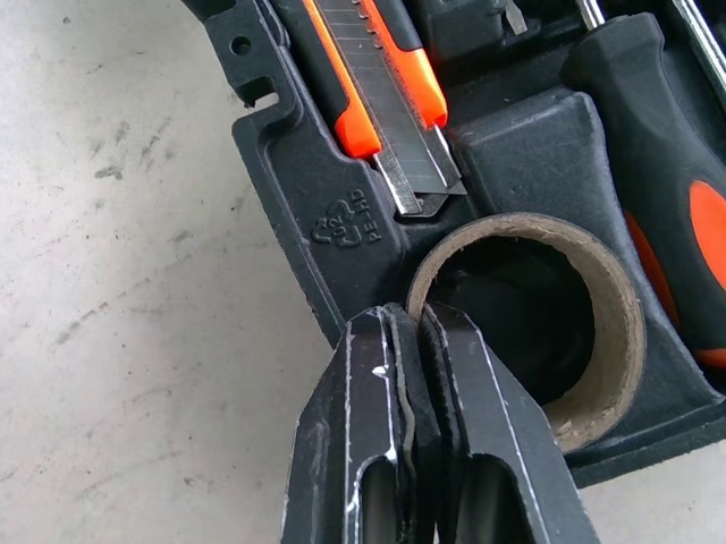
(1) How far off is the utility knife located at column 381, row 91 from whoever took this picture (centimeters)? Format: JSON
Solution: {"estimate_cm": 11.2}
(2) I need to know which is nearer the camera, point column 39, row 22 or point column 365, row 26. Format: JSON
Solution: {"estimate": "point column 365, row 26"}
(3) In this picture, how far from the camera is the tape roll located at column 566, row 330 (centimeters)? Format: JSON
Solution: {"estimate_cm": 10.5}
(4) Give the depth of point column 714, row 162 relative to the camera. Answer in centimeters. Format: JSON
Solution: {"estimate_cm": 10.6}
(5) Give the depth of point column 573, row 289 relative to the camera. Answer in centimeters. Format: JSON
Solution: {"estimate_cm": 10.5}
